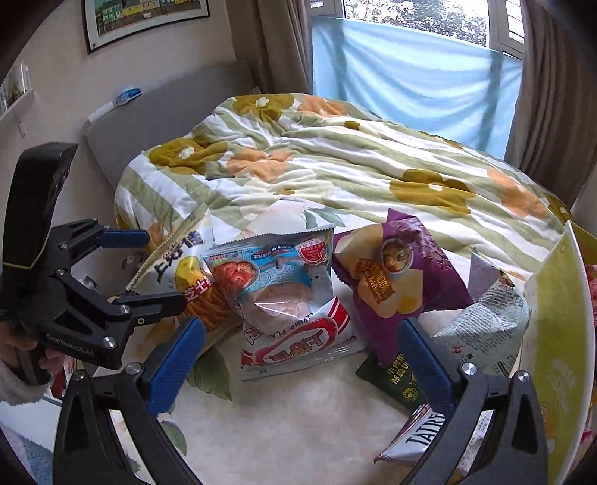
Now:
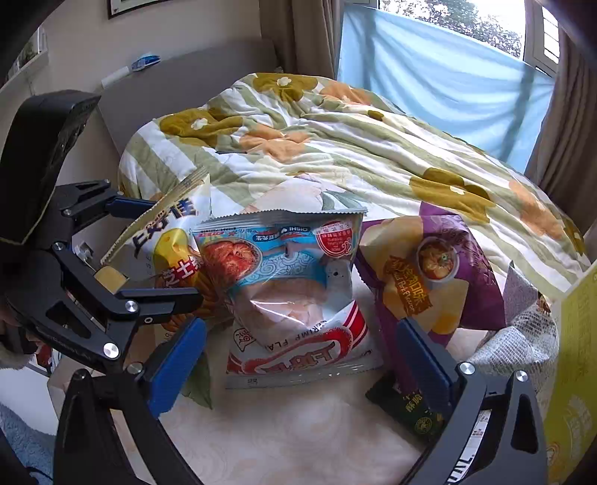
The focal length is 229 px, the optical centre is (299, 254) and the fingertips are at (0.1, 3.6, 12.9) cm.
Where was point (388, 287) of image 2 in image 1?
[361, 282]
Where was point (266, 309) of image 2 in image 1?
[267, 307]
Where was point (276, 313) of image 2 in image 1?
[274, 310]
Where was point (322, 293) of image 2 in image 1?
[308, 292]
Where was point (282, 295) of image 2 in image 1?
[277, 297]
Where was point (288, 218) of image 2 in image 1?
[276, 239]
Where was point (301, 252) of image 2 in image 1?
[288, 264]
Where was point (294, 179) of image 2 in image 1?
[280, 201]
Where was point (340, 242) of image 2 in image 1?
[316, 253]
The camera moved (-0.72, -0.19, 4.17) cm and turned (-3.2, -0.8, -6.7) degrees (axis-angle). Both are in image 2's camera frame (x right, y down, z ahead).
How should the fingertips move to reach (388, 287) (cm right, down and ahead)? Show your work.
Match in image 1: (361, 282)
Lens distortion: too large to triangulate
Depth by eye ≈ 14.0 cm
Right of the camera ≈ 5.8 cm
Down from the camera ≈ 2.2 cm
From the fingertips = (right, down, depth) - fingertips = (5.8, 2.2, 14.0) - (0.1, 3.6, 12.9) = (5.7, -1.4, 1.1) cm
Between the fingers? no
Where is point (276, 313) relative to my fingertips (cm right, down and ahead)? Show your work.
Match in image 1: (274, 310)
Lens distortion: small
With the camera's turn undone = (274, 310) rotated by (3.2, 0.8, 6.7) degrees = (272, 294)
Shift in y = 294 - 313 = -19 px
Pixels from centre = 294 - 254 = 40 px
Depth = (focal length · move down - pixels from centre · move ahead) / shift = (229 · (-0.19) - 40 · 4.17) / (-19) = (-43.51 - 166.8) / (-19) = -210.31 / (-19) = 11.1 cm
Right of the camera = (x - centre x) · depth / focal length = (276 - 299) · 11.1 / 229 = -1.1 cm
Down from the camera = (y - centre y) · depth / focal length = (313 - 254) · 11.1 / 229 = 2.9 cm
From the fingertips = (right, down, depth) - fingertips = (-1.1, 2.9, 11.1) - (0.1, 3.6, 12.9) = (-1.2, -0.7, -1.8) cm
Between the fingers? maybe
